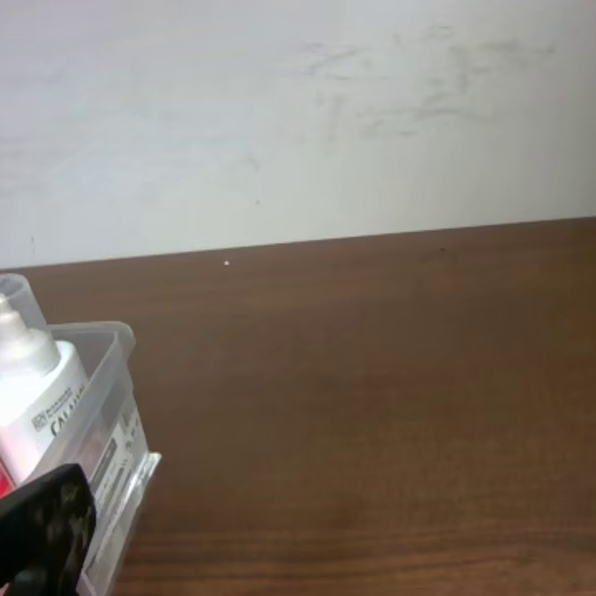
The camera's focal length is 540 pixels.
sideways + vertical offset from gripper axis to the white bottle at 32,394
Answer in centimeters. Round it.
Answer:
Shift 15 cm left and 7 cm down.
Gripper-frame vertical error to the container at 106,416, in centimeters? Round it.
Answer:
Move 9 cm down.
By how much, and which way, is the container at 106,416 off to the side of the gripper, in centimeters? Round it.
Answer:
Should be 12 cm left.
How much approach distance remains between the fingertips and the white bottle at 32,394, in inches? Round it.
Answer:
About 5 in.
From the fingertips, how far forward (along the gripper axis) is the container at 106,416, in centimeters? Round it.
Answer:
I'd say 14 cm.
